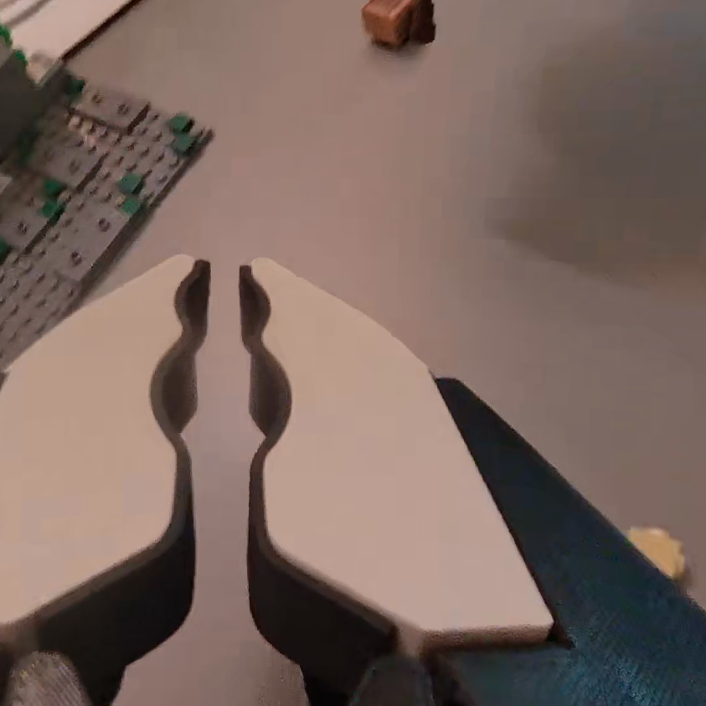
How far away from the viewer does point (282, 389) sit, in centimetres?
roughly 9.4cm
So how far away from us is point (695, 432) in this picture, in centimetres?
roughly 18.5cm
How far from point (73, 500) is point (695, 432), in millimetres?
roughly 158mm
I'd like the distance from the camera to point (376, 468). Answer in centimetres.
roughly 8.3cm
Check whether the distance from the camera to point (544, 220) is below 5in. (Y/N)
N
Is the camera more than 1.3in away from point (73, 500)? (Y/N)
Y
